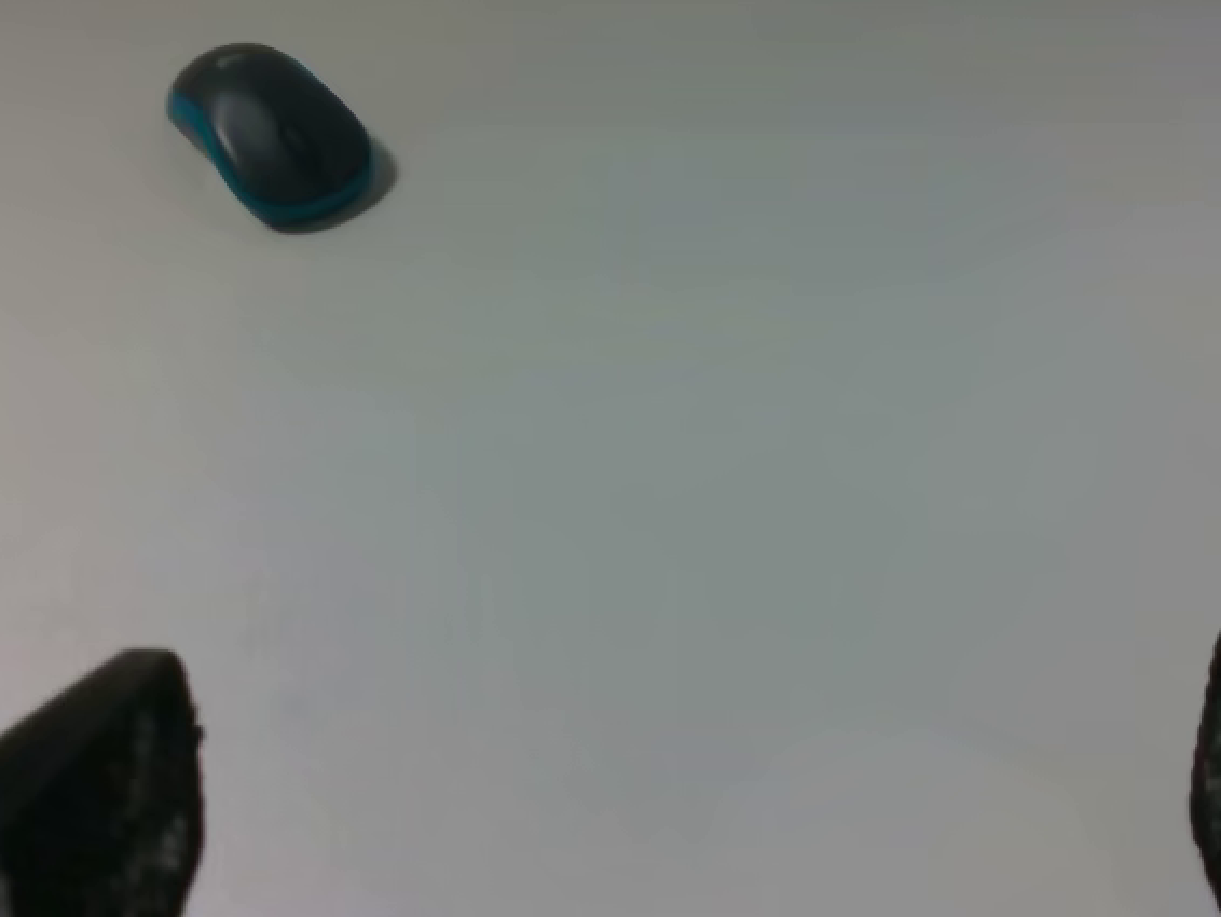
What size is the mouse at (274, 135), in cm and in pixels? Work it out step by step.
Real size ≈ 7.9 cm
Opposite edges: (198, 59), (346, 207)
Size in pixels = √((346 - 198)² + (207 - 59)²) = 209 px
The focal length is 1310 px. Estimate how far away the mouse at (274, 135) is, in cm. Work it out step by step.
Depth = focal length · real size / size in pixels = 1310 · 7.9 / 209 = 49.5 cm
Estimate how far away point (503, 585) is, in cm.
42.7
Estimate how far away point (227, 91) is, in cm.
51.0
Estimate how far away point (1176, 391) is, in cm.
48.1
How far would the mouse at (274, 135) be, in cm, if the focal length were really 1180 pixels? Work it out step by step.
Depth = focal length · real size / size in pixels = 1180 · 7.9 / 209 = 44.6 cm
